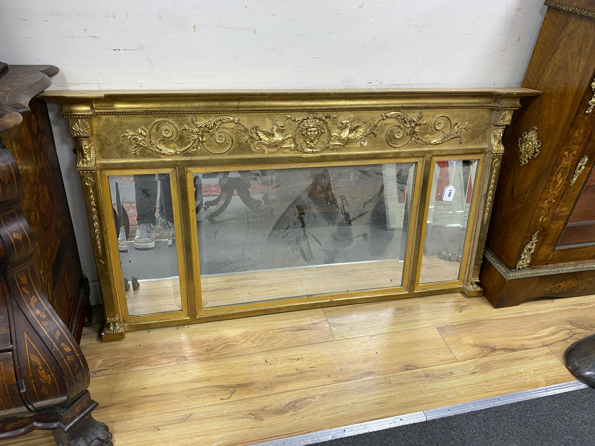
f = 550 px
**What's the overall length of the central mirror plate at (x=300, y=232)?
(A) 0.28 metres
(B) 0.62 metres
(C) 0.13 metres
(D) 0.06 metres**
(B) 0.62 metres

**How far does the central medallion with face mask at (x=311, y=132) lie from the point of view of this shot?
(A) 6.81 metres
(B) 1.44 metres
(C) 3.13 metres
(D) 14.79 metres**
(B) 1.44 metres

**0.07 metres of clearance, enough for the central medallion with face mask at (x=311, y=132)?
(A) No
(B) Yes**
(A) No

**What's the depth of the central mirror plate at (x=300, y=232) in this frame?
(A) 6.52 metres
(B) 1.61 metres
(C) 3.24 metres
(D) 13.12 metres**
(B) 1.61 metres

